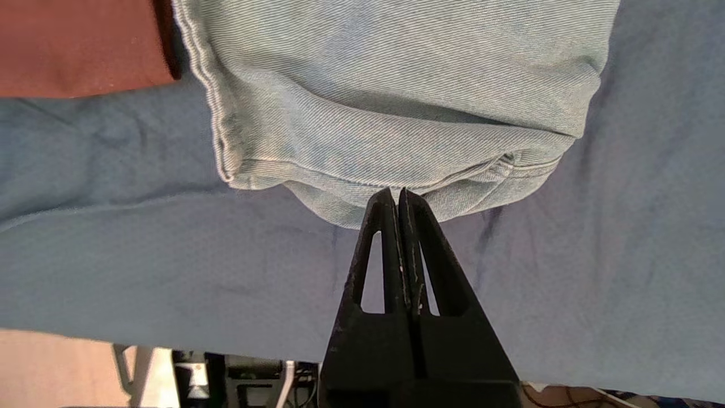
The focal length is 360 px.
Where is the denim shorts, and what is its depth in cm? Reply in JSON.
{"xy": [396, 84], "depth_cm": 19.5}
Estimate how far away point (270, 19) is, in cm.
19.3
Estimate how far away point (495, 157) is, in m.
0.217
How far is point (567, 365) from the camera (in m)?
0.375
